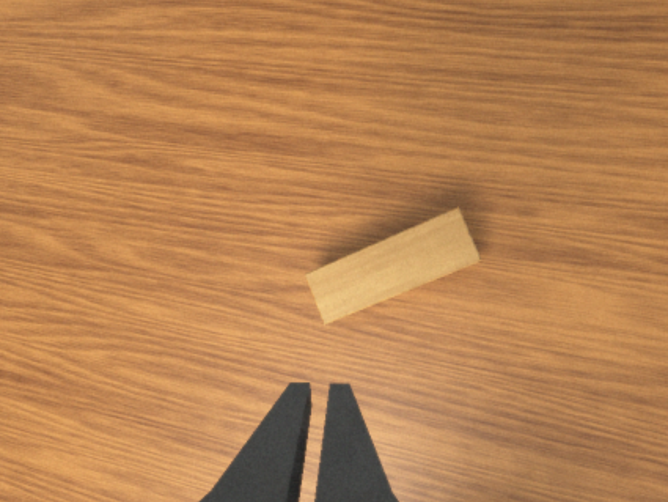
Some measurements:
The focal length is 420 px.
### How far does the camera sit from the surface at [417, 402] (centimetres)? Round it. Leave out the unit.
22

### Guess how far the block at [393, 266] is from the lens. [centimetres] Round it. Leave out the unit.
21

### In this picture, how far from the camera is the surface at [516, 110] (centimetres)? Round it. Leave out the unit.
22

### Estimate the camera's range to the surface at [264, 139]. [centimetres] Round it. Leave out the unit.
25

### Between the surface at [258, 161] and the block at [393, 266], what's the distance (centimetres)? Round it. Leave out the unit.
10

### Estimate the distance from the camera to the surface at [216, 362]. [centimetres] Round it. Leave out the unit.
25

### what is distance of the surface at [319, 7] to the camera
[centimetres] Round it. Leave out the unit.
25

